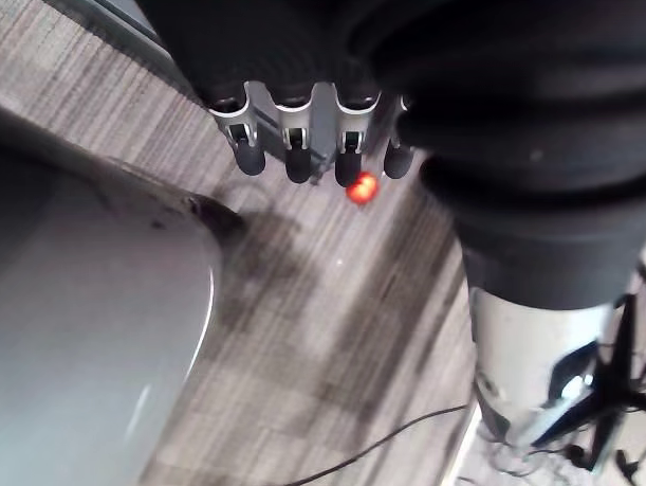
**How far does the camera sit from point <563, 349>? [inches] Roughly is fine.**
3 in.

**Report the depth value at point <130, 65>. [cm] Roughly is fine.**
49 cm.

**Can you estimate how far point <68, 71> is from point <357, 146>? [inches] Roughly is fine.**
20 in.

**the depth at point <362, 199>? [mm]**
572 mm.

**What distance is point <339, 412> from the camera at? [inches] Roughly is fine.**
24 in.

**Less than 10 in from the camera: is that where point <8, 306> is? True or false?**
True.

